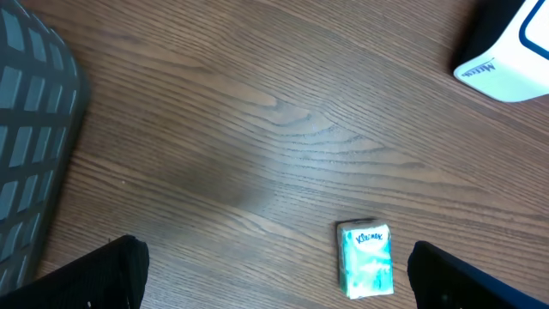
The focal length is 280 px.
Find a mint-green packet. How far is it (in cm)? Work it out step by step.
Location: (363, 235)
Edges: (339, 260), (390, 258)
Size in pixels = √((390 - 339)² + (260 - 258)²) = 51 px
Actual size ≈ 5.1 cm
Depth = focal length · actual size / size in pixels = 280 · 5.1 / 51 = 28.0 cm
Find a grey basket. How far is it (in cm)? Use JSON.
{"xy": [45, 90], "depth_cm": 18.5}
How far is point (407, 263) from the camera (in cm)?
32.5
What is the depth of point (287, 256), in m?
0.304
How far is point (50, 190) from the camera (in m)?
0.242
